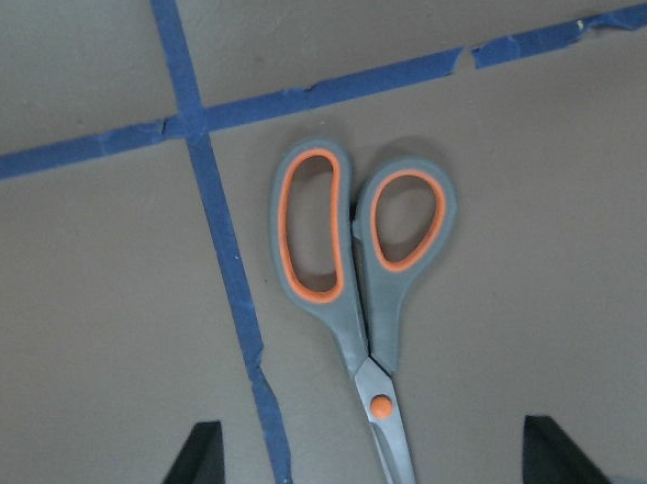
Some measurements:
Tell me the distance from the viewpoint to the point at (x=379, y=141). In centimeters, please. 21.5
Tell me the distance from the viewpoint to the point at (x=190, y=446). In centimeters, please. 13.0
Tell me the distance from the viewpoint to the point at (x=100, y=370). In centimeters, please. 22.9
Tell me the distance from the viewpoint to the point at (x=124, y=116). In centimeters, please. 21.3
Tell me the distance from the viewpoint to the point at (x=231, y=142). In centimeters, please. 21.5
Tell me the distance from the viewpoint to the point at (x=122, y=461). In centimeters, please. 23.6
